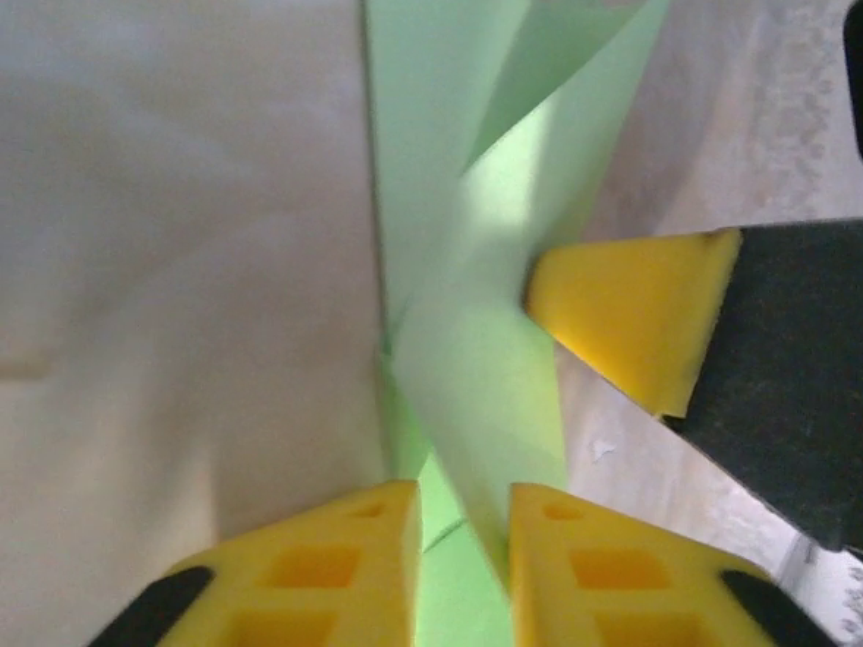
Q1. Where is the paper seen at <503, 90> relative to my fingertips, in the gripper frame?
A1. 0.7 cm to the right; 6.0 cm up; 4.5 cm forward

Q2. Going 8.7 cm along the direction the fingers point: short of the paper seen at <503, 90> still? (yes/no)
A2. no

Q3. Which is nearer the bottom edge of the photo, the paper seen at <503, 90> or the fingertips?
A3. the fingertips

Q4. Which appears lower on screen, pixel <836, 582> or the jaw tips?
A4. pixel <836, 582>

